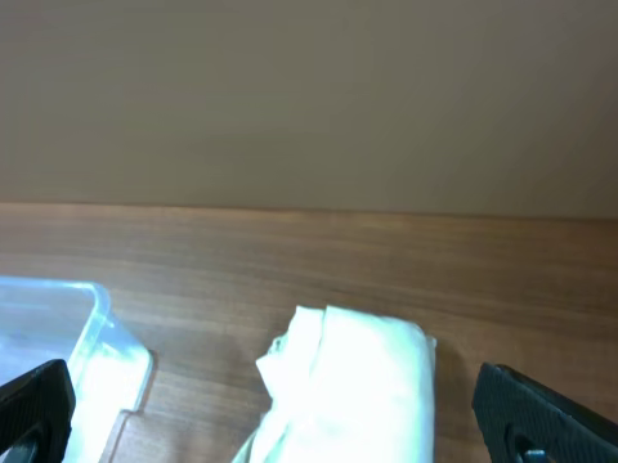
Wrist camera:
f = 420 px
Input: Tell me how far into the scene the spot at pixel x=616, y=32 sits, measured from the camera. (in cm) Reply in plain English.
Output: It's 29.7 cm away.
Input: Tell me how far into the scene the spot at pixel x=79, y=274 sits, measured from the camera. (in cm) Reply in plain English.
Output: It's 55.9 cm away.
Input: Tell me how far into the scene the spot at pixel x=406, y=344 sits, measured from the camera. (in cm) Reply in plain English.
Output: It's 37.8 cm away.
Input: Tell me how far into the scene the spot at pixel x=169, y=387 sits, measured from the camera. (in cm) Reply in plain English.
Output: It's 44.7 cm away.
